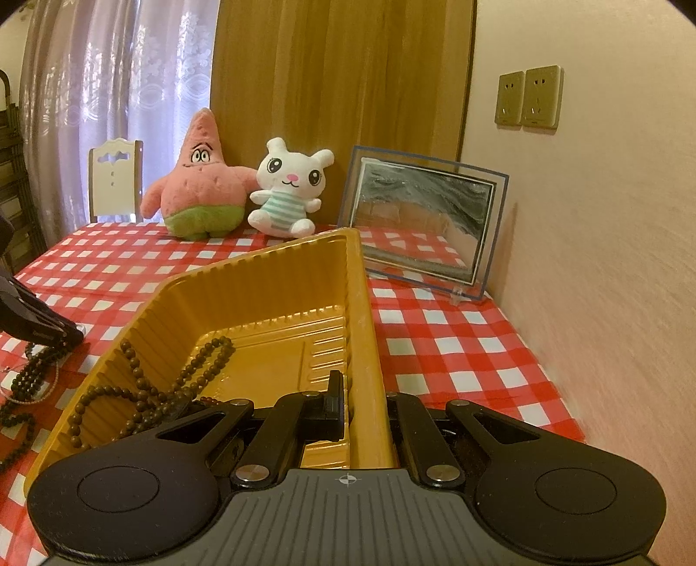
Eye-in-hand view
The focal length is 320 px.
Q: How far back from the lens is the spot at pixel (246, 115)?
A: Roughly 51.4 cm from the viewpoint.
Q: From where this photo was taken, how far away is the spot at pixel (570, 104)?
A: I'd estimate 24.1 cm.
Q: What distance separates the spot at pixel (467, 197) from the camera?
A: About 37.9 cm.
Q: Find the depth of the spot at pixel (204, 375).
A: 24.1 cm.
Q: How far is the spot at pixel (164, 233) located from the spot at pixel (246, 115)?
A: The distance is about 27.8 cm.
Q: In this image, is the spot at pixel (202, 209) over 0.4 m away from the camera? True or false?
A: True
